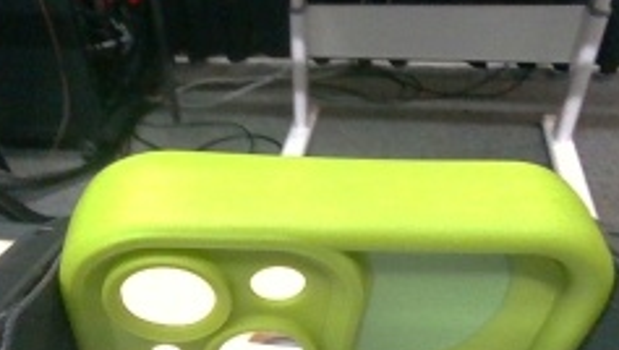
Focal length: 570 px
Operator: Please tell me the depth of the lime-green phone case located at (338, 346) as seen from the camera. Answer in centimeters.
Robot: The camera is 7.8 centimeters from the lime-green phone case located at (338, 346).
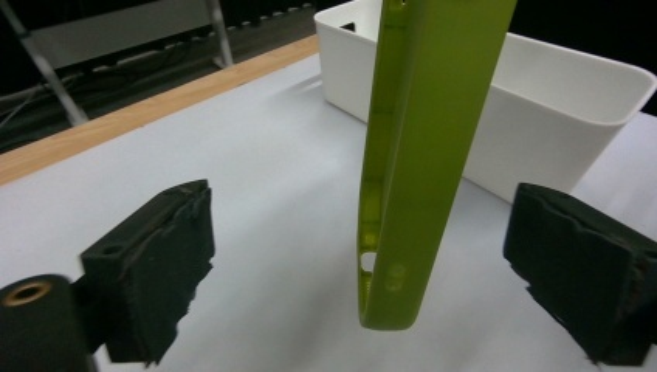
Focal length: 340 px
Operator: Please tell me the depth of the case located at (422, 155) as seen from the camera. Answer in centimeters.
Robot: The camera is 6.4 centimeters from the case located at (422, 155).
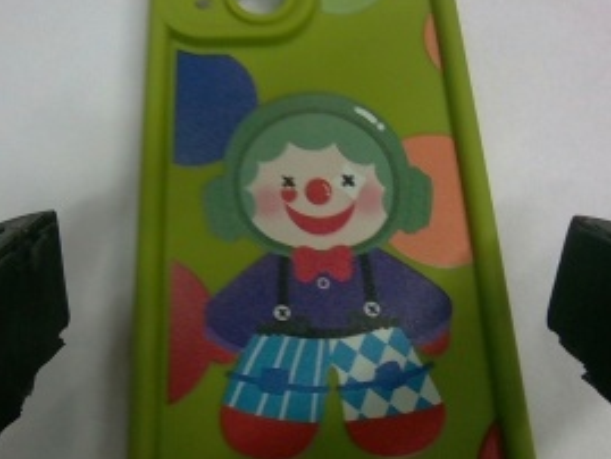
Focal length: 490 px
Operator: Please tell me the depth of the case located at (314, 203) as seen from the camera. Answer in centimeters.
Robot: The camera is 10.7 centimeters from the case located at (314, 203).
